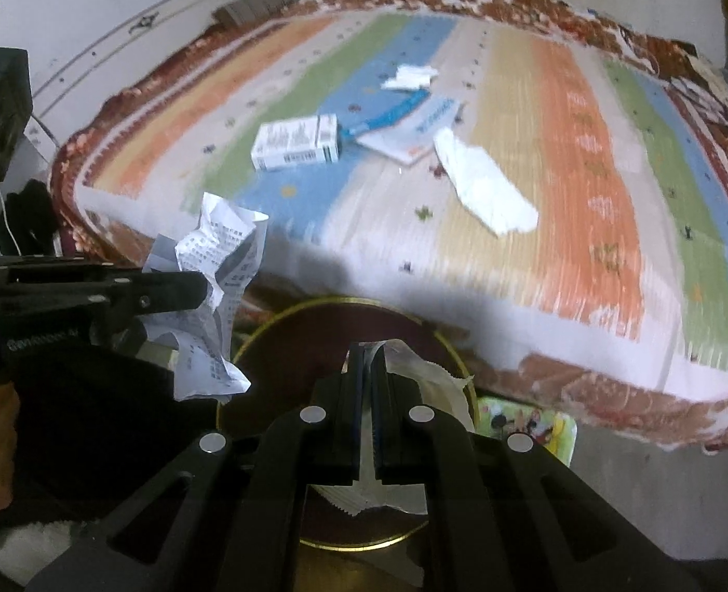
(1) Quick one: depth of the bed at (625, 310) in millimeters? Number only.
Solution: 219
(2) How far does the camera sit from the thin whitish wrapper at (429, 378) in millimeters? Number only.
Solution: 138
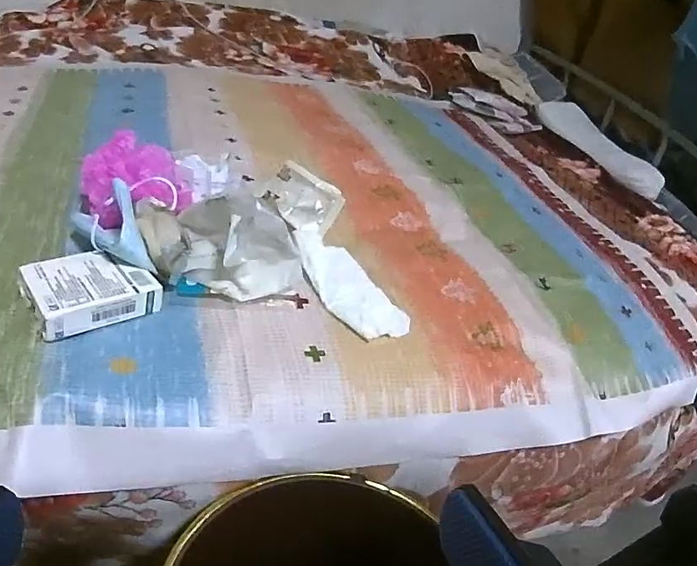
(3) Quick one: depth of pixel (141, 186) in millimeters? Number only.
Solution: 448
(4) How far does the camera sit from pixel (221, 175) in millimeters? Number only.
Solution: 509
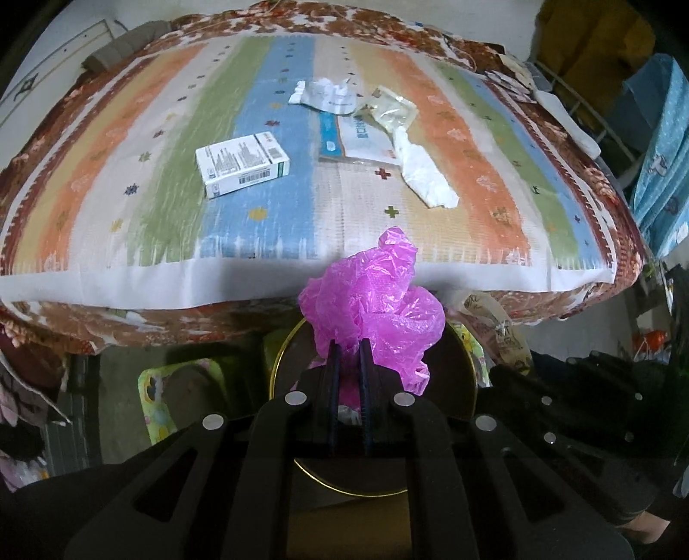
(5) Quick one: depth of the blue-white packet at (353, 140) in millimeters? Number only.
Solution: 325
(6) How far does the camera sit from pixel (520, 133) in millimeters? Number only.
Solution: 508
